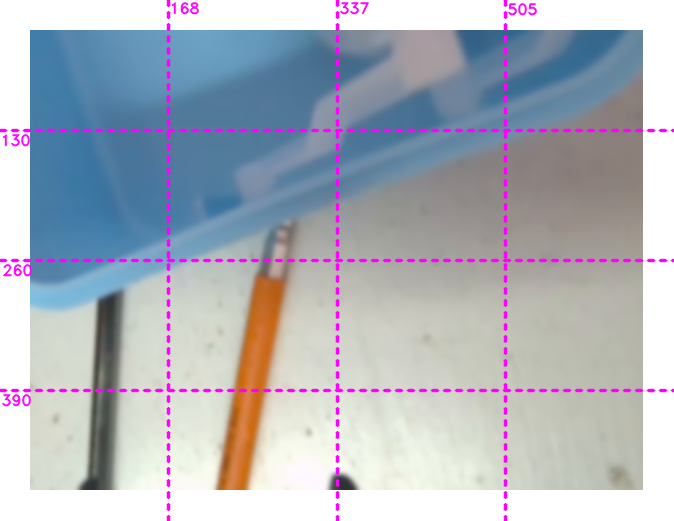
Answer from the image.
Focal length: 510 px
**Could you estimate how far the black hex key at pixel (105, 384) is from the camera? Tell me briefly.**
About 18.7 cm.

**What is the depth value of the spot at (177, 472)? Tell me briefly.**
Estimated at 19.4 cm.

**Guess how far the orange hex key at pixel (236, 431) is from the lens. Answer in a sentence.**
I'd say 18.5 cm.

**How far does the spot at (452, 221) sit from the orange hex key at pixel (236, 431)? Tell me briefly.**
Approximately 10.0 cm.

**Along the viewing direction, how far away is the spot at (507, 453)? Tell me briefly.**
Roughly 18.5 cm from the viewpoint.

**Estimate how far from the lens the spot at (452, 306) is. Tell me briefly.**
Roughly 18.0 cm from the viewpoint.

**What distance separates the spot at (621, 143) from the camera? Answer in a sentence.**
It's 17.1 cm away.

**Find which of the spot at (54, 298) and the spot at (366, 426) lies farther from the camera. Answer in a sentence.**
The spot at (366, 426) is the farther one.

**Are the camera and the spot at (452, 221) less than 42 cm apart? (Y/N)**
Y

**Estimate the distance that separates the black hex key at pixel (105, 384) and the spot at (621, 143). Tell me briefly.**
Somewhere around 18.7 cm.

